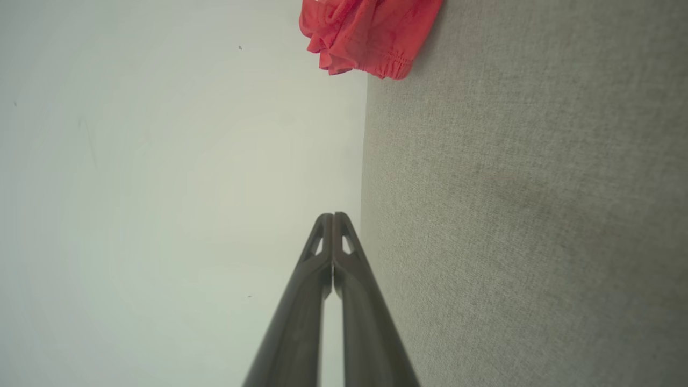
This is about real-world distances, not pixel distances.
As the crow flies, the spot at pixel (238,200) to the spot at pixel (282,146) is 0.147 m.
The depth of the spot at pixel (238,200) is 0.541 m.
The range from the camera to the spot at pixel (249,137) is 0.490 m.
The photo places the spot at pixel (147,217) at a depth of 0.519 m.
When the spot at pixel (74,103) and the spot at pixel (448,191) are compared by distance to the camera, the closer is the spot at pixel (448,191).
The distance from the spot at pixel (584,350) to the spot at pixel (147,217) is 0.642 m.
